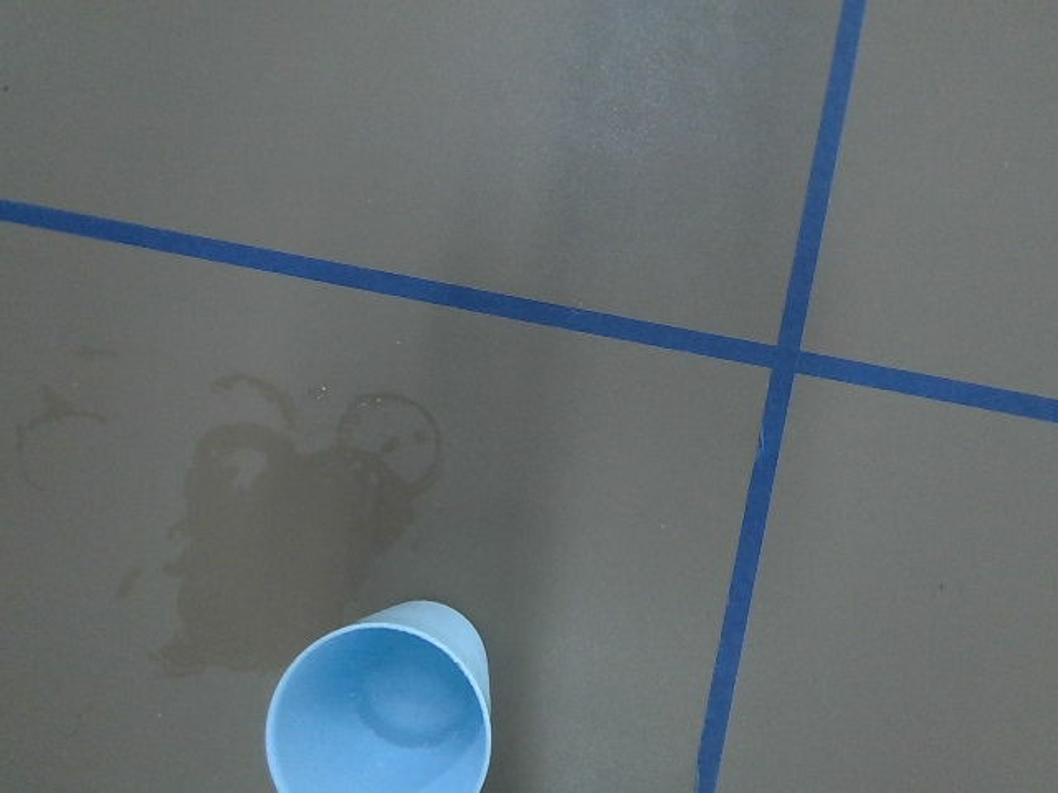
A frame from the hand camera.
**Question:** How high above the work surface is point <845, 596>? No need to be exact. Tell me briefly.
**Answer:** Point <845, 596> is 0 centimetres above the work surface.

